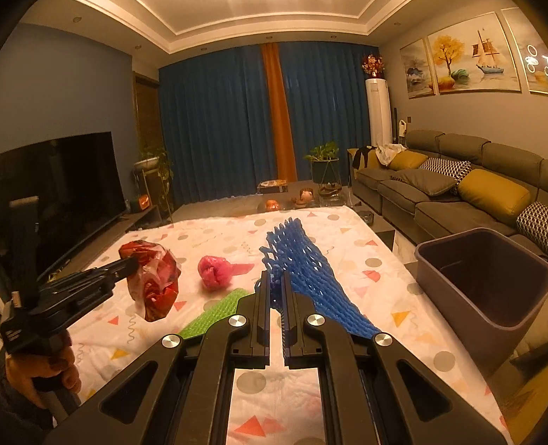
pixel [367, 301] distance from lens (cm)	28
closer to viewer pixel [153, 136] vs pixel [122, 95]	pixel [122, 95]
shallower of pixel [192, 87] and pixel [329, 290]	pixel [329, 290]
